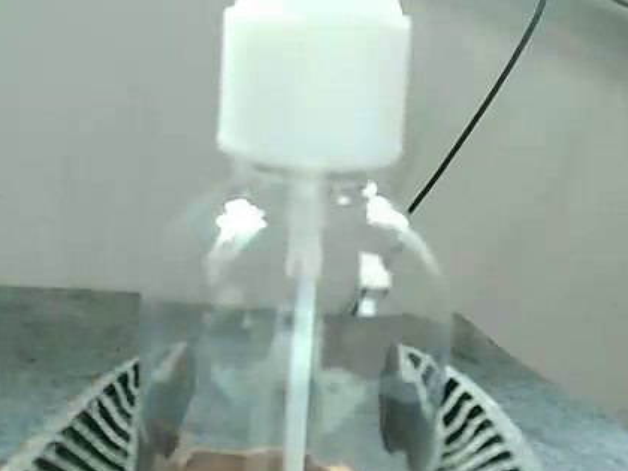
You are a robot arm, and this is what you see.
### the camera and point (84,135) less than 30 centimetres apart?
no

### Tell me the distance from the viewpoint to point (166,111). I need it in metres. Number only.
0.507

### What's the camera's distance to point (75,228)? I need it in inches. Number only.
20.3

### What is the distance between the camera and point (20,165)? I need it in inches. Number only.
18.9

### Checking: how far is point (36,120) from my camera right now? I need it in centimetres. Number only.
47.1

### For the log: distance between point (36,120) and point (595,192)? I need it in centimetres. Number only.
53.8

